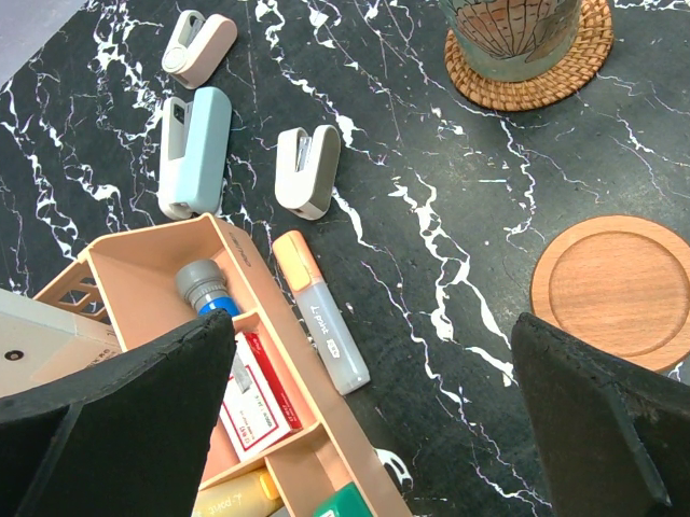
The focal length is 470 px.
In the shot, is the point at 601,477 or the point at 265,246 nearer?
the point at 601,477

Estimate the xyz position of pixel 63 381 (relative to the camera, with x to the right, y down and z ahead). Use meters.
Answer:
(-0.052, 0.023, 0.088)

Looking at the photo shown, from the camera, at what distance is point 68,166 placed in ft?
1.535

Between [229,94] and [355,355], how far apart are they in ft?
0.828

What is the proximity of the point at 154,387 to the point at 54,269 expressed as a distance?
0.410 m

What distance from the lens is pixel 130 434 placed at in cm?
8.7

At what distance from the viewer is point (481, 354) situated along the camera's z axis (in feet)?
0.884

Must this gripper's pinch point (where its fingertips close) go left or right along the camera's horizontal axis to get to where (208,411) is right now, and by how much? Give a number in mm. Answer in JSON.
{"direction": "left", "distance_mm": 45}

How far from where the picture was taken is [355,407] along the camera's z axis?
29.3 centimetres

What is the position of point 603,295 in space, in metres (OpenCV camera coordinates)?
(0.142, 0.020, 0.244)

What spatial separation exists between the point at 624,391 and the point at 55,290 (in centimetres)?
31.9

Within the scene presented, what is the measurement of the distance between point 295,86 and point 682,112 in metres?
0.269

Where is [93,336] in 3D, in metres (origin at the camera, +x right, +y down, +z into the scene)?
(-0.143, 0.045, 0.275)

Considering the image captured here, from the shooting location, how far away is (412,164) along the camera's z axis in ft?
1.041

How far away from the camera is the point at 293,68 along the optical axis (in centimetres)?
38.2

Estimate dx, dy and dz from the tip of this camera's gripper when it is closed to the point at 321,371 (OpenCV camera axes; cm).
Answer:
(-2.3, 5.2, 14.8)

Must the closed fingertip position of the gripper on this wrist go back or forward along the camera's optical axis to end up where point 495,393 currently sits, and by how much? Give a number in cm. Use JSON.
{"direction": "forward", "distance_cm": 11.2}

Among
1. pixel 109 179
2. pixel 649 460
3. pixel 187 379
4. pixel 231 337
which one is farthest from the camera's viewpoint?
pixel 109 179

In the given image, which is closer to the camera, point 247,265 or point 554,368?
point 554,368

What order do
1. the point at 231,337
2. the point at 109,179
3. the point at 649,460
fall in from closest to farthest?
1. the point at 649,460
2. the point at 231,337
3. the point at 109,179

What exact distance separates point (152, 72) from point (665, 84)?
0.423m

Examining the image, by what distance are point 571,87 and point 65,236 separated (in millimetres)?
439

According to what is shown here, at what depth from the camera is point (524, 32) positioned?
0.246m

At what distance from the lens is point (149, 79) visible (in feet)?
1.480

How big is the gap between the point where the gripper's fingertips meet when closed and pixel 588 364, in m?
0.068

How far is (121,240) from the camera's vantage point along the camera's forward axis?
0.993ft

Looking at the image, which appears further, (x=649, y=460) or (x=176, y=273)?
(x=176, y=273)
